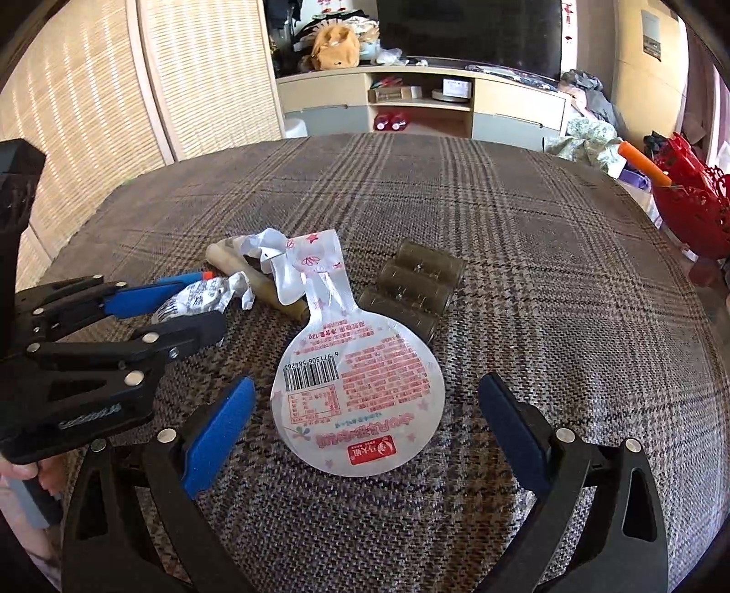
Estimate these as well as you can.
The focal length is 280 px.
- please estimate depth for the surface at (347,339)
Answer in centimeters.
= 11.9
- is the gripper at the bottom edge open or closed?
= Open
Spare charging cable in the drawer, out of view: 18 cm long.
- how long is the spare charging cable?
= The spare charging cable is 18 cm long.
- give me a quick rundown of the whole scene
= A table with a brown plaid cloth holds a round printed package with a barcode, some crumpled wrapper and a few dark cylindrical pieces. A second black gripper with blue pads reaches in from the left, held by a hand. Behind the table there's a TV on a cluttered cabinet, with a red basket off to the right.
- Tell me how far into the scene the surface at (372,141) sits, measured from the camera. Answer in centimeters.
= 33.7
